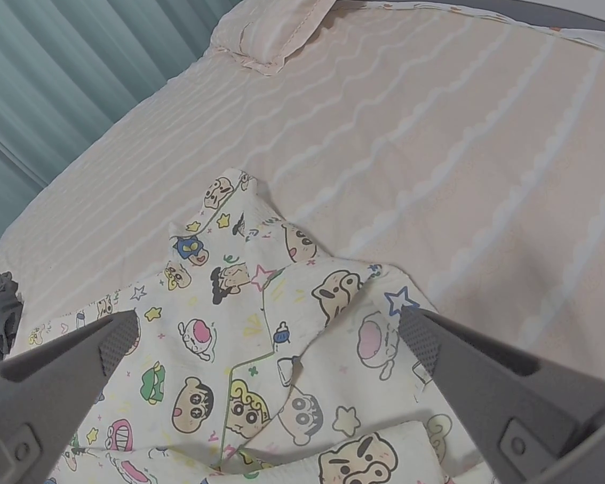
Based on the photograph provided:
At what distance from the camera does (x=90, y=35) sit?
85.6 cm

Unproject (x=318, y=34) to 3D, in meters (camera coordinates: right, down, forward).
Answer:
(0.055, -0.498, 0.556)

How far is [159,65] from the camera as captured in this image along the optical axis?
1136mm

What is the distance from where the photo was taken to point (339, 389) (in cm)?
20.0

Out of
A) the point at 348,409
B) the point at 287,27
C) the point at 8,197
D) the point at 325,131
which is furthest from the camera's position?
the point at 8,197

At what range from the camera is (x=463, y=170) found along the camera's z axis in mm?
256

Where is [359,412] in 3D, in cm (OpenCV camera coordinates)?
(4.3, 12.2, 19.0)

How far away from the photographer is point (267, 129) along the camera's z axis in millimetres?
428

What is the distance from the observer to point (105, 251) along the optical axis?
1.472ft

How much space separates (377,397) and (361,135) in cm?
28.3

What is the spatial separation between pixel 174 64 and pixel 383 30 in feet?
4.044

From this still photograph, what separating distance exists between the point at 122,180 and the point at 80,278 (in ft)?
0.927

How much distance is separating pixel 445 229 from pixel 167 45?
5.058 ft

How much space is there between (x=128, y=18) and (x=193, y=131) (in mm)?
1074

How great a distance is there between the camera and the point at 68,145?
1.164 metres

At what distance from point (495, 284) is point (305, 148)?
275 millimetres

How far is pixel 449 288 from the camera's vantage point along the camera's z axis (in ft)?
0.710

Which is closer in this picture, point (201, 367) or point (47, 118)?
point (201, 367)

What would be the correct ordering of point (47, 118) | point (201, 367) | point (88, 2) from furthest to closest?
point (47, 118), point (88, 2), point (201, 367)

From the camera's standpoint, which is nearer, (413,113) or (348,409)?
(348,409)

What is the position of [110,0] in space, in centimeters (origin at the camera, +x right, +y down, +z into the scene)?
(-90.8, -112.3, 78.9)

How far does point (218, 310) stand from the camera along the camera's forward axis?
0.289 metres

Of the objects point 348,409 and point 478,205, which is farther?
point 478,205
